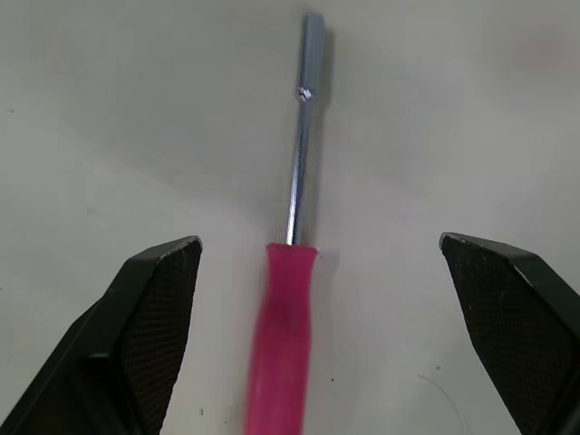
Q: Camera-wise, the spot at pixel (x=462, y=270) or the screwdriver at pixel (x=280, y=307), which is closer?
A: The spot at pixel (x=462, y=270)
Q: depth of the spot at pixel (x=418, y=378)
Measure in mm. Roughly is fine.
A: Around 114 millimetres
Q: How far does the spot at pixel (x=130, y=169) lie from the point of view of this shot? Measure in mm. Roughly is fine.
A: Around 122 millimetres
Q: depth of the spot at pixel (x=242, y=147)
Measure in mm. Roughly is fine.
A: Around 124 millimetres
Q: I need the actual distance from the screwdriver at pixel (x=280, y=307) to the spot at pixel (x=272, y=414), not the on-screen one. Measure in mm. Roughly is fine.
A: Around 32 millimetres
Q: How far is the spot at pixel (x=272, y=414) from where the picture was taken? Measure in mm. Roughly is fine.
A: Around 109 millimetres
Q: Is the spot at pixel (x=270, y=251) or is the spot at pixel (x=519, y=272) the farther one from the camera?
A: The spot at pixel (x=270, y=251)
